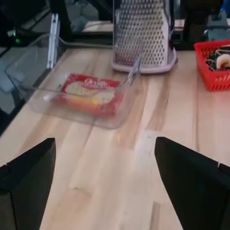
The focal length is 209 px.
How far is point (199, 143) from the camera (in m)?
0.347
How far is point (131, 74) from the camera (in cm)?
36.6
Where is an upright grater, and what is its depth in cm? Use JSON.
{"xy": [144, 33], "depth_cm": 44.6}
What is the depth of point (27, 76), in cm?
49.3
